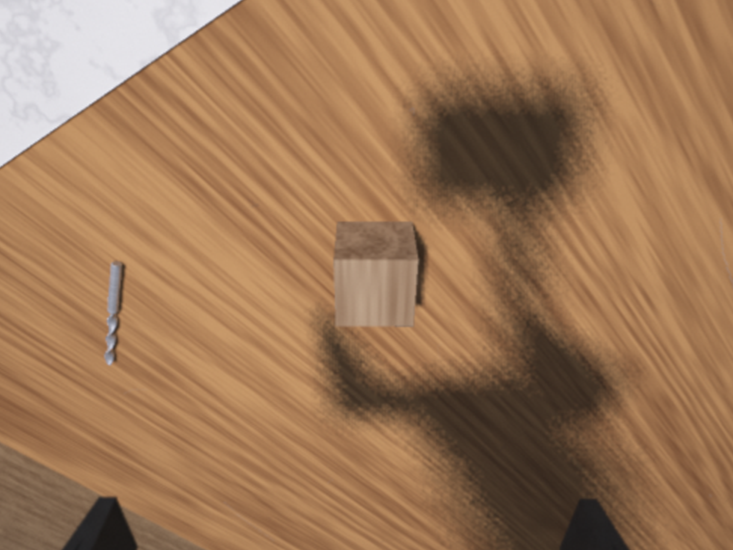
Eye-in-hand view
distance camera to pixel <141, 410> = 27.5 centimeters
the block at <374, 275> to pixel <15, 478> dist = 175.1 centimeters
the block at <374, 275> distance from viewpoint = 19.1 centimeters
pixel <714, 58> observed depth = 18.0 centimeters
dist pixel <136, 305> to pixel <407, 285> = 12.9 centimeters
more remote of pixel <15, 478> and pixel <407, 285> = pixel <15, 478>
